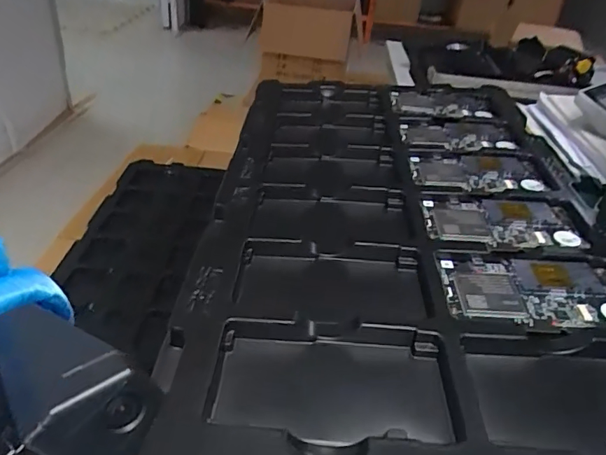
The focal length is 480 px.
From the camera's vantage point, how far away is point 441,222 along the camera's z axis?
0.40 m

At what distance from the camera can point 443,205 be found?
423mm

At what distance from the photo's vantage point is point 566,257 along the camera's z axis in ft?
1.20

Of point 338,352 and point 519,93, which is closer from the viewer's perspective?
point 338,352

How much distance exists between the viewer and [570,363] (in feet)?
0.96

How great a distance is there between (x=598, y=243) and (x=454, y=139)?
0.668ft

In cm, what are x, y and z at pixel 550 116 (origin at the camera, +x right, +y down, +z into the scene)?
(33.9, -15.2, 65.5)

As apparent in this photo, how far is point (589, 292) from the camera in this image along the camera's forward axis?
0.34 m

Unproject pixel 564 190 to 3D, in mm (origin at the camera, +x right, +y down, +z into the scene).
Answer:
(242, -34, 442)

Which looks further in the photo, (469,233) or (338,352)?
(469,233)

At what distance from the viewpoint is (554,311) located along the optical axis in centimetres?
32.2

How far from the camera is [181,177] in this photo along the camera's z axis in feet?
3.38

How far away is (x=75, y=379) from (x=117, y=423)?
1.7 cm

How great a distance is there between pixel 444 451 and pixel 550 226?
0.25 metres

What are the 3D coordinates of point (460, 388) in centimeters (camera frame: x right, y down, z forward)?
(9.5, 9.7, 28.9)

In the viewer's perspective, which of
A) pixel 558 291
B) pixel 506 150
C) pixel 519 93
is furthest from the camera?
pixel 519 93

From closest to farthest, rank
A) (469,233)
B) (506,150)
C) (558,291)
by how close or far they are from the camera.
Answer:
(558,291) → (469,233) → (506,150)

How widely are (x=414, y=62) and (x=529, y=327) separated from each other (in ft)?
1.94

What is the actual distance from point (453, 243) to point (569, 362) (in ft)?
0.38

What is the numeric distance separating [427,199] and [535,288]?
0.13m

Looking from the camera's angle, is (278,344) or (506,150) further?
(506,150)

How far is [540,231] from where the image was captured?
0.39m

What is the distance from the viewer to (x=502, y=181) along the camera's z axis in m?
0.46
